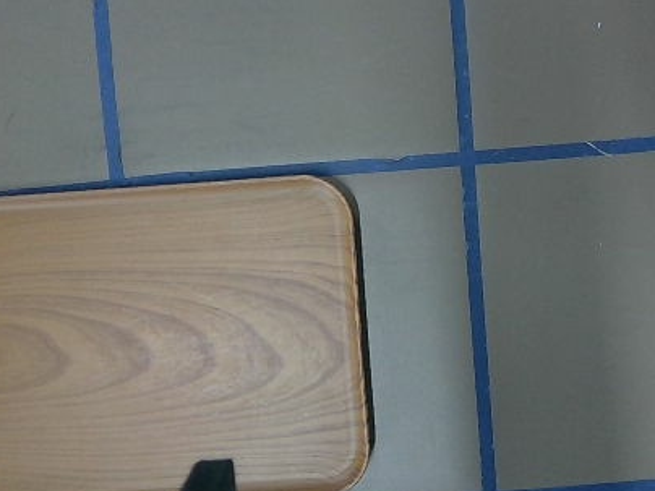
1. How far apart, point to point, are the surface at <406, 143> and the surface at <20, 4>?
283 millimetres
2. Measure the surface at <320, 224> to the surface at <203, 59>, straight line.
140 millimetres
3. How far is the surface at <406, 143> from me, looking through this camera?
514 millimetres
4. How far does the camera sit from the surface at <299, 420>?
540 millimetres
